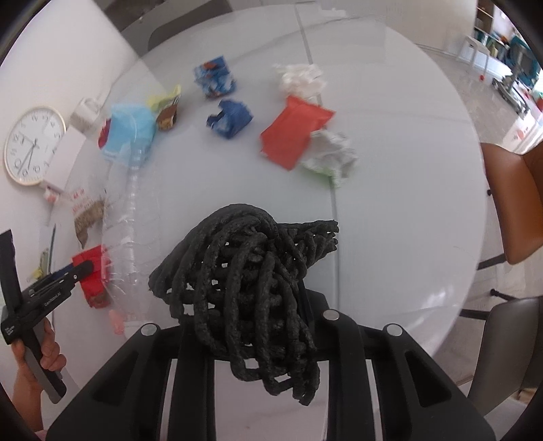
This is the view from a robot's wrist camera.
Depth difference? pixel (328, 180) vs. pixel (287, 339). I need it in inches. Just the number.

4

From pixel (287, 339), how far is pixel (385, 166) (inches)? Just the number.

7

From the camera, how far is pixel (385, 166) (inches)? Just the number.

7

Which one is farther, camera-wise: pixel (363, 300) or pixel (125, 269)?

pixel (125, 269)

Which is nearer to the camera, would you say: pixel (129, 215) or pixel (370, 301)?

pixel (370, 301)

